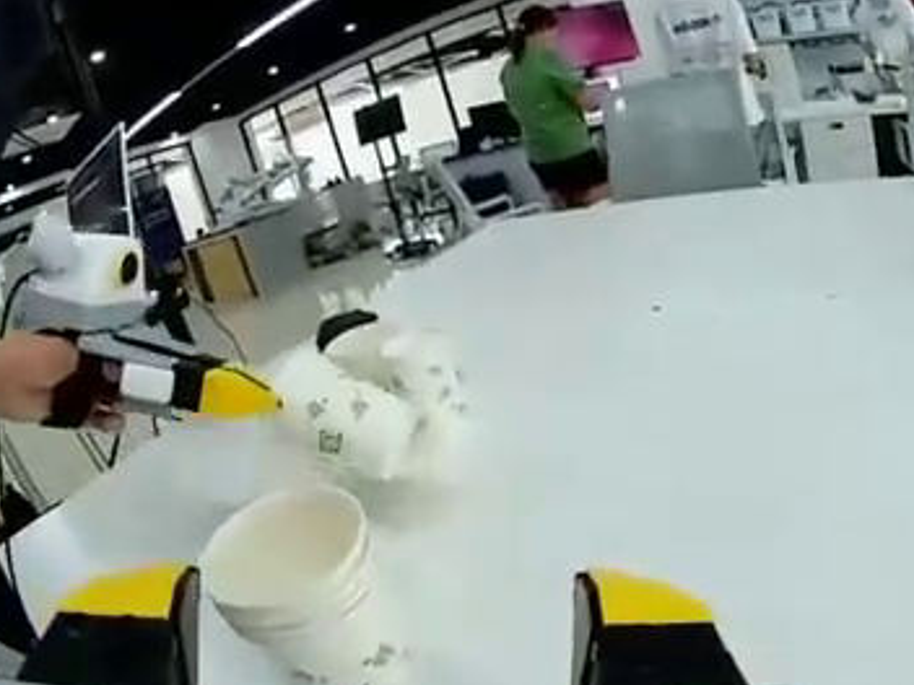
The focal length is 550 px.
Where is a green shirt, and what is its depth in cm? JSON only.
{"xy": [538, 84], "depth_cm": 229.1}
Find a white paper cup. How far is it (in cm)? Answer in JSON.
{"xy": [359, 429], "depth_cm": 33.2}
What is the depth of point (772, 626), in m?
0.173
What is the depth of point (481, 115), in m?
4.666
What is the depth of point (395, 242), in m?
5.219
